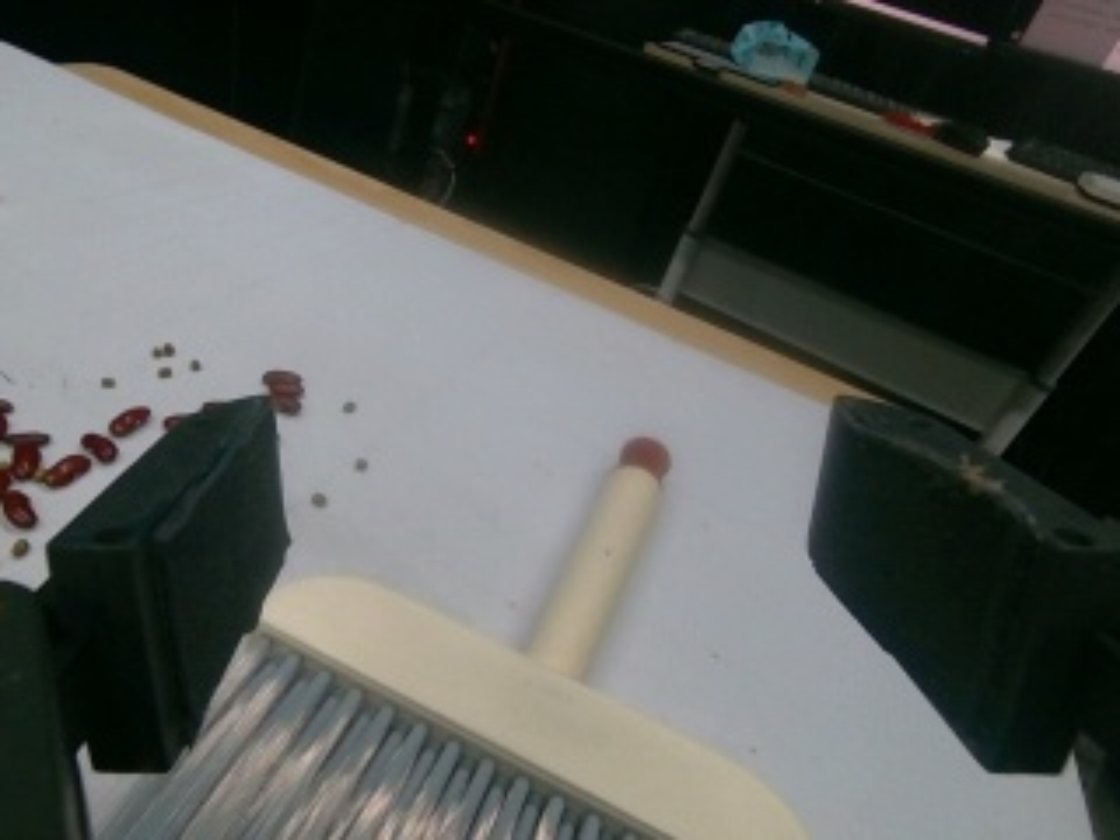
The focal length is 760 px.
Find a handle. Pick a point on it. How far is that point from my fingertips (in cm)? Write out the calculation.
Where the fingertips would meet: pixel (548, 464), depth ≈ 11.2 cm
Handle: pixel (600, 561), depth ≈ 28.3 cm
Ahead = object depth - fingertip depth = 28.3 - 11.2 = 17.1 cm
Right of the fingertips ≈ 3.3 cm
Down from the fingertips ≈ 4.6 cm
Distance = √(ahead² + right² + down²) = √(17.1² + 3.3² + 4.6²) = 18.0 cm
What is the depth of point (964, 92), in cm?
138.7
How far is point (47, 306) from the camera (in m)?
0.334
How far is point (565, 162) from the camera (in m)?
1.818
